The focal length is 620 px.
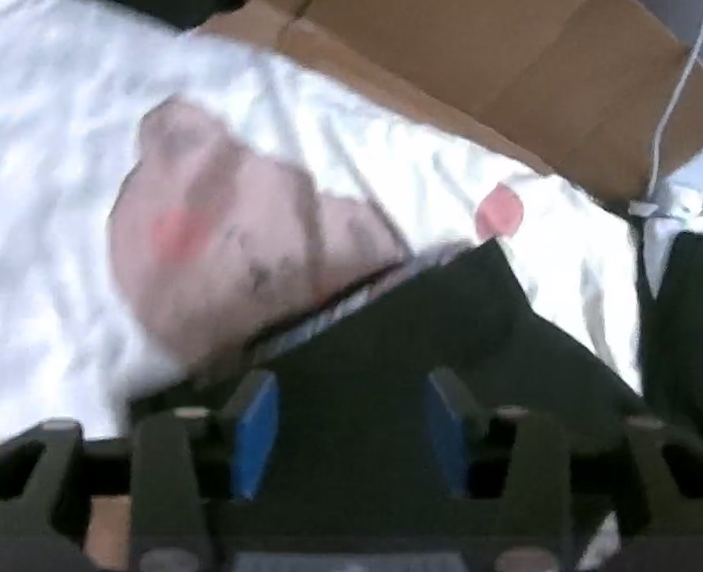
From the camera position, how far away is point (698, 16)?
61.7 cm

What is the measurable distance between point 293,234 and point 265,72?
0.490 ft

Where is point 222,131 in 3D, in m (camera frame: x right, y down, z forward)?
(-0.095, -0.113, 0.437)

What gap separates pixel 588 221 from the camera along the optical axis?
24.54 inches

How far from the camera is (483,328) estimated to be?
441 mm

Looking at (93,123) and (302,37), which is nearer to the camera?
(93,123)

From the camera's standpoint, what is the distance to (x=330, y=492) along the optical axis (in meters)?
0.33

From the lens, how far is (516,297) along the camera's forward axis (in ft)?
1.59

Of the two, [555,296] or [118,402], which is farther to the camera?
[555,296]

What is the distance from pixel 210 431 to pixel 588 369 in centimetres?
44.3

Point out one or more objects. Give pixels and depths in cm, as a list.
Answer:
- folded black garment (418, 327): 41.2 cm

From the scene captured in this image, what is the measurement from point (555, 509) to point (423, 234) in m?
0.44

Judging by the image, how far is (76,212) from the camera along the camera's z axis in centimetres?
35.7

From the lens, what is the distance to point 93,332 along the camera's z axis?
33.5cm

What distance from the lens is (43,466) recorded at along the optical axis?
0.262 ft

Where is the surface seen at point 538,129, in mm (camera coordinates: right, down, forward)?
(210, -172, 651)

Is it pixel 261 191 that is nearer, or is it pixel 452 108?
pixel 261 191

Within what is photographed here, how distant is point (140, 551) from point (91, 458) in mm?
35
